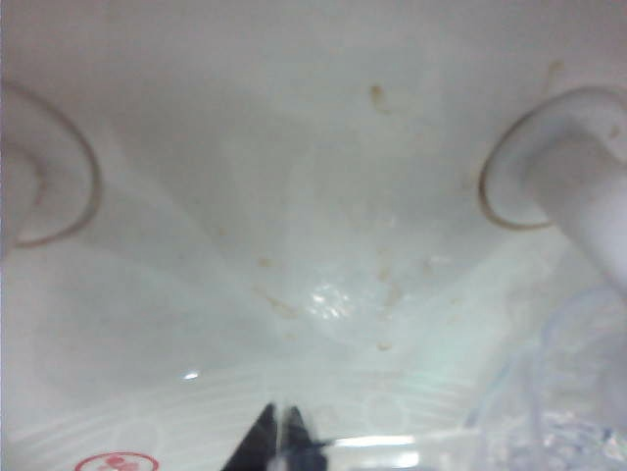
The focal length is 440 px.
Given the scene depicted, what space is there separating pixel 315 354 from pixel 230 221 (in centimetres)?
5.2

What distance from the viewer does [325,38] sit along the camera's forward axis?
0.065 metres

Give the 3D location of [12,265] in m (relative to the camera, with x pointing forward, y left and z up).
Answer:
(0.078, 0.054, -0.005)

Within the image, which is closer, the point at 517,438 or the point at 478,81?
the point at 478,81

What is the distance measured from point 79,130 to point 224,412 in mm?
93

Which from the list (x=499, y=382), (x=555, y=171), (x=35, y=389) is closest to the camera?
(x=555, y=171)

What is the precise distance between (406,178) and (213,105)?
38 millimetres

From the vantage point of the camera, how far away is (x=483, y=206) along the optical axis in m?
0.094

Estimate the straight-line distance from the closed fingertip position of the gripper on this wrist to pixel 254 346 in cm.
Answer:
2.1

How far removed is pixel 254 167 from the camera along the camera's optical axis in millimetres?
75

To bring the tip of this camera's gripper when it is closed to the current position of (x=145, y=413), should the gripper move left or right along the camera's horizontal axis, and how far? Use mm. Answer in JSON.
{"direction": "left", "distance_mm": 39}

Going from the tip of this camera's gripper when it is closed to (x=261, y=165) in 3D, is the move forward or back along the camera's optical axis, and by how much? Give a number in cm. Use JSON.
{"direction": "back", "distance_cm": 2.0}

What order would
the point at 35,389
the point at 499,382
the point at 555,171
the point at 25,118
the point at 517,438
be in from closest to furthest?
1. the point at 25,118
2. the point at 555,171
3. the point at 35,389
4. the point at 499,382
5. the point at 517,438

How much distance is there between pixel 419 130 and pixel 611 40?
0.034m

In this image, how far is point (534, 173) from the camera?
0.285 ft

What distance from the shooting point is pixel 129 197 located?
7.5 centimetres

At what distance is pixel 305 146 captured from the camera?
0.245ft

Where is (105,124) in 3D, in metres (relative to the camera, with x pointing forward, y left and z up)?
(0.066, 0.032, 0.017)

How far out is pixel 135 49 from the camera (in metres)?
0.062

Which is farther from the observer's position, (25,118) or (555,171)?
(555,171)

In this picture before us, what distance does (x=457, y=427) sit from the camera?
0.557 ft

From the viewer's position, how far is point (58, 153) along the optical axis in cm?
6.7

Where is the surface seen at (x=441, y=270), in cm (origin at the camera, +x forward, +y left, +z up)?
(10.5, -2.8, -0.8)

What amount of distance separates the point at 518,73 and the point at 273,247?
5.4cm

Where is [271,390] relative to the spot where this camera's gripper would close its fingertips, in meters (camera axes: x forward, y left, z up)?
(0.032, 0.005, -0.006)

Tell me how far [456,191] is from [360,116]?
2.8cm

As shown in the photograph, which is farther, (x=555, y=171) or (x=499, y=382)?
(x=499, y=382)
